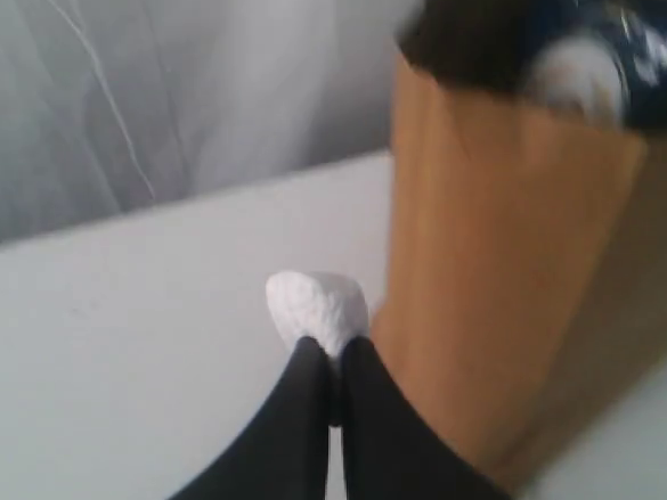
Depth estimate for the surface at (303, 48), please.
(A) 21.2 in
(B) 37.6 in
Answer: A
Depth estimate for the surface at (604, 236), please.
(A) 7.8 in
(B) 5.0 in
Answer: A
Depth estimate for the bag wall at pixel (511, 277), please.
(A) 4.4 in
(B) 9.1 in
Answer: B
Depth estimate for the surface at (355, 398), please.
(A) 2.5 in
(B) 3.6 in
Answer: B
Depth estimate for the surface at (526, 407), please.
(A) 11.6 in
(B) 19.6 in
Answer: A
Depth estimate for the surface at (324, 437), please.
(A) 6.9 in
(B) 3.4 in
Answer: B
